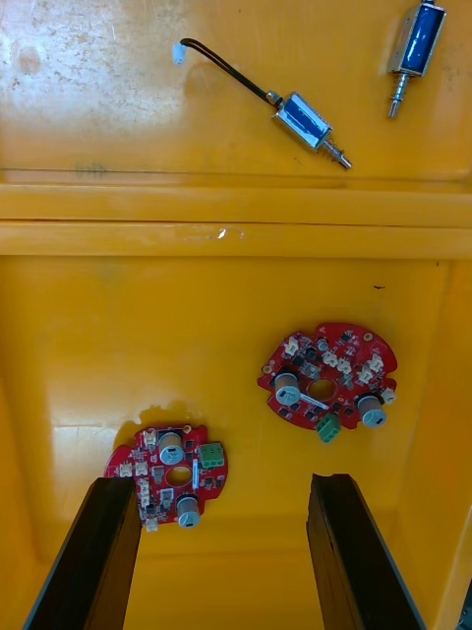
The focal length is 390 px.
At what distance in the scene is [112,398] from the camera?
27.2 cm

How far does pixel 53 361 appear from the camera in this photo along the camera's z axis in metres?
0.260

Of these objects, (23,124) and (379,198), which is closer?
(379,198)

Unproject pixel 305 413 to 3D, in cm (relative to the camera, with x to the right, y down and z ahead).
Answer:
(5.7, 7.9, 28.1)

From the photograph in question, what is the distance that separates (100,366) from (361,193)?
195 millimetres

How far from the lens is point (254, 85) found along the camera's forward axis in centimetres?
21.0

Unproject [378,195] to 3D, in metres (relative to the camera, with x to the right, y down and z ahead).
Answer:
(0.068, -0.049, 0.172)

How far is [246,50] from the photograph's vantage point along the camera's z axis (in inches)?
8.11

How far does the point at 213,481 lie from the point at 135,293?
153mm

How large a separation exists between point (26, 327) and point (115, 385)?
0.230ft

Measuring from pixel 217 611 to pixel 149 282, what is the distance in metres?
0.268

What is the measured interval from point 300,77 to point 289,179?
54 millimetres

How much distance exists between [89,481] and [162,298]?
0.159 metres

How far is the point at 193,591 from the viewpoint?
31.2 cm

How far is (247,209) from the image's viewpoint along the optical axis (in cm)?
17.1

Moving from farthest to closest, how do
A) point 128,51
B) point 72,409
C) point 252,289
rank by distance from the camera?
1. point 72,409
2. point 252,289
3. point 128,51

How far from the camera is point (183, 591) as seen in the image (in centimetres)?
31.2

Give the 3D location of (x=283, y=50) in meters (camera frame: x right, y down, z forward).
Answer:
(0.031, -0.138, 0.207)

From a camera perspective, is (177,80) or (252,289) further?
(252,289)

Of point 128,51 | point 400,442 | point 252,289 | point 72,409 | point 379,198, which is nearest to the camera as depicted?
point 379,198

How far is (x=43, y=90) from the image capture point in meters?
0.206

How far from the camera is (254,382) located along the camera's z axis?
27.4 centimetres

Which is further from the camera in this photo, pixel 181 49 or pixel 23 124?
pixel 23 124
